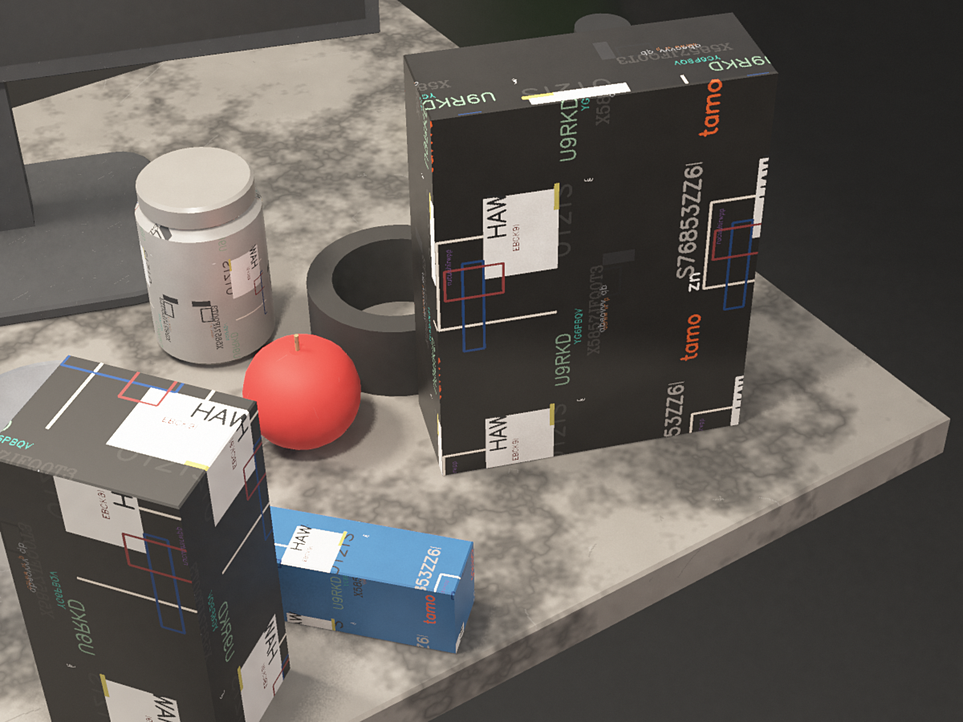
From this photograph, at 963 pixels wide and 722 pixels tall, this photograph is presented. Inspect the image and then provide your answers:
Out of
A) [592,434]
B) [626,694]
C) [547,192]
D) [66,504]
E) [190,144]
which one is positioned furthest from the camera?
[626,694]

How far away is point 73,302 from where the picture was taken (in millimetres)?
1050

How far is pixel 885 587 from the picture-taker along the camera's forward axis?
202.7 centimetres

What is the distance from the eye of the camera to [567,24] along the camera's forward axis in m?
3.10

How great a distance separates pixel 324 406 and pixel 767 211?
5.941 feet

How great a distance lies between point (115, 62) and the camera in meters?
1.04

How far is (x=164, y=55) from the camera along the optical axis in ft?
3.44

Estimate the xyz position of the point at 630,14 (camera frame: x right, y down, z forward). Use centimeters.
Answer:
(27.4, -63.6, 312.8)

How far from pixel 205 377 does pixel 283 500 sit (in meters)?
0.12

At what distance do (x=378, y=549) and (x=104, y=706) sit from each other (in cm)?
14.9

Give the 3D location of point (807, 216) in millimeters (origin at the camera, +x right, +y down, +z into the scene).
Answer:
(503, -223, 2624)

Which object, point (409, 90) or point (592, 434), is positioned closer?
point (409, 90)

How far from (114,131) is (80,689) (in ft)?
1.79

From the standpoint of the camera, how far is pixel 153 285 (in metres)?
0.99

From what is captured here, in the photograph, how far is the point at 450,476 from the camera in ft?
3.08

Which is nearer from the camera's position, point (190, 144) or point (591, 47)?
point (591, 47)

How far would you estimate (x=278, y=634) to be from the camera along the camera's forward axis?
2.656 ft

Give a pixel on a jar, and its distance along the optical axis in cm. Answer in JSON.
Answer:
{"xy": [205, 255], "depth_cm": 95.9}
